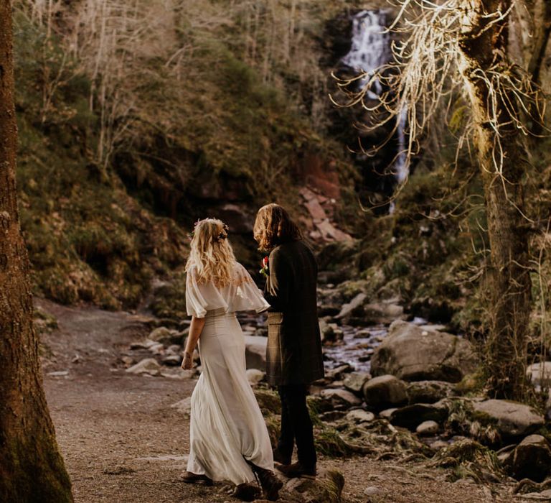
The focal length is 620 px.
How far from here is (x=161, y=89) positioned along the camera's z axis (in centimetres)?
2733

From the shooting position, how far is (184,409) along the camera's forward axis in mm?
8141

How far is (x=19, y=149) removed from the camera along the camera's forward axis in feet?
58.2

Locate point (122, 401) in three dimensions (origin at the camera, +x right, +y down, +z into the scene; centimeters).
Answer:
(-216, 211, 875)

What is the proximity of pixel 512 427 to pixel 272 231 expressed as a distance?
14.9 ft

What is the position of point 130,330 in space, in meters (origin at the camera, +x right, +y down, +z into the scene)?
(-3.41, 1.87, 14.65)

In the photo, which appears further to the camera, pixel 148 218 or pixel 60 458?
pixel 148 218

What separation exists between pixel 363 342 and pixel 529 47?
25.4 feet

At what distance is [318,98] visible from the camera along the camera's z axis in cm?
3662

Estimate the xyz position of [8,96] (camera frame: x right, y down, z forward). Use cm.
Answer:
(-144, -84, 336)

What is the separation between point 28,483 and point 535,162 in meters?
14.7

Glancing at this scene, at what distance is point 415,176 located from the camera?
24719 mm

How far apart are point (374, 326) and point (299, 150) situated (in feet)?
57.3

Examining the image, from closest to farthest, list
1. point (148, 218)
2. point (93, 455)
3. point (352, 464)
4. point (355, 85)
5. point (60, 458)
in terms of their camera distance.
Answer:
point (60, 458)
point (93, 455)
point (352, 464)
point (148, 218)
point (355, 85)

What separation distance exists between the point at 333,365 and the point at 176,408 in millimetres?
4870

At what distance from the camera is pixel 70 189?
19062 mm

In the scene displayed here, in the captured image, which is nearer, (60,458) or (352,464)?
(60,458)

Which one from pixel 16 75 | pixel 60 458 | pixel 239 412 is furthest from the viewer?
pixel 16 75

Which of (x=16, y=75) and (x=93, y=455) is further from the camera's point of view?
(x=16, y=75)

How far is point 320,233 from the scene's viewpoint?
30.2 m

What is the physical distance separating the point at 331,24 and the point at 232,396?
3756 cm

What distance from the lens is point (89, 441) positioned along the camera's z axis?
610 cm

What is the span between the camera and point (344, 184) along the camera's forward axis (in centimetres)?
3388
